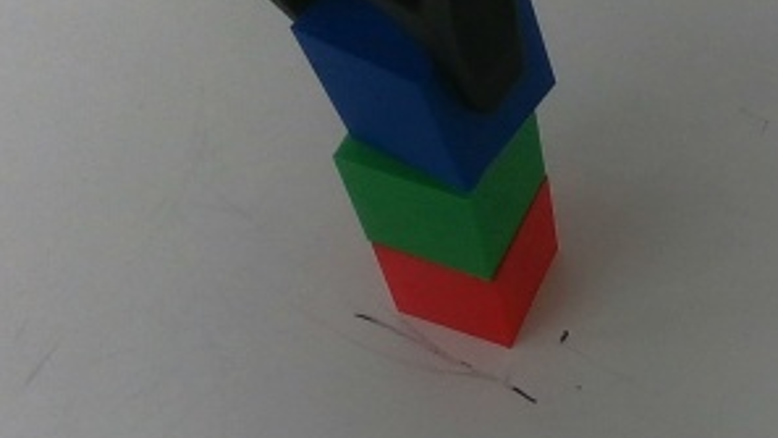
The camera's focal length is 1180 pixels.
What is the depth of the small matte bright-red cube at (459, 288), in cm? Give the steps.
Real size ≈ 6.4 cm
Opposite edges: (402, 310), (554, 253)
Apparent size = √((554 − 402)² + (310 − 253)²) = 162 px
Depth = focal length × real size / apparent size = 1180 × 6.4 / 162 = 46.6 cm
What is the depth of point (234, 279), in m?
0.49
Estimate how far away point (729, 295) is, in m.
0.47
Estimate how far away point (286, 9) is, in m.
0.33
